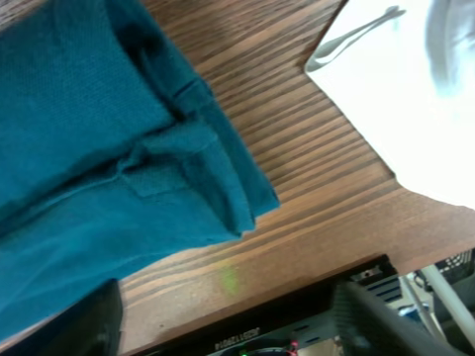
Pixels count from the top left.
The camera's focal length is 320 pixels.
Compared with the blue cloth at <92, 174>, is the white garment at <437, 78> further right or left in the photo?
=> right
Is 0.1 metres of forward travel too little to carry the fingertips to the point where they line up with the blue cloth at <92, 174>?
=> No.
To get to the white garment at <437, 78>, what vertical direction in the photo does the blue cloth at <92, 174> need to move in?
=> up
